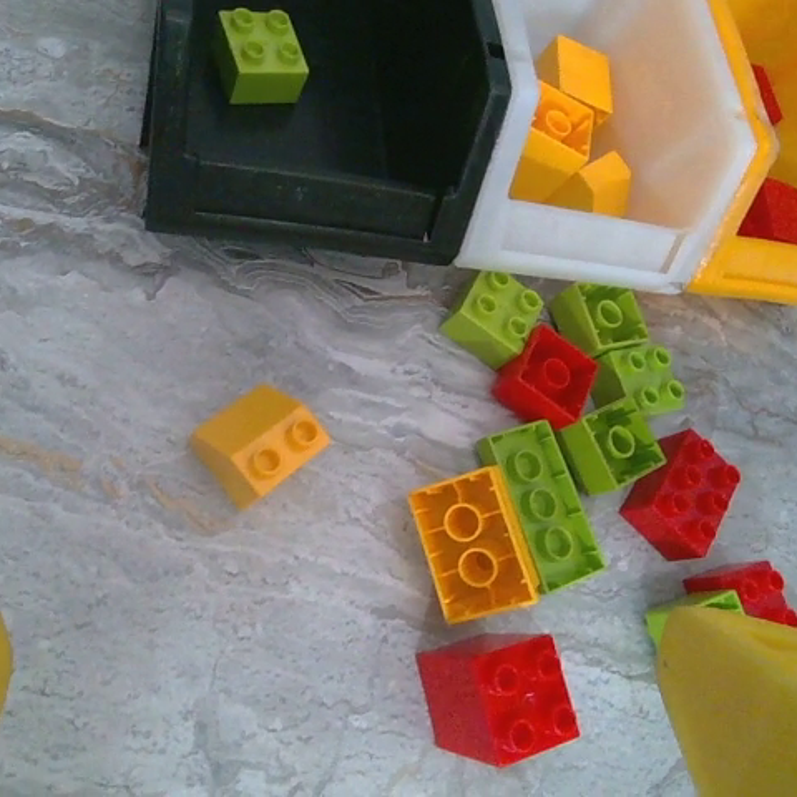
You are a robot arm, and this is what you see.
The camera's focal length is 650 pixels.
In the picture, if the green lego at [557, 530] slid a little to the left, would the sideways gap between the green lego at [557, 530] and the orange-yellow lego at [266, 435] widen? No
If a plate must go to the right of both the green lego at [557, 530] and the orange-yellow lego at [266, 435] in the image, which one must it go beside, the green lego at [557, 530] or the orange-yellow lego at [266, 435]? The green lego
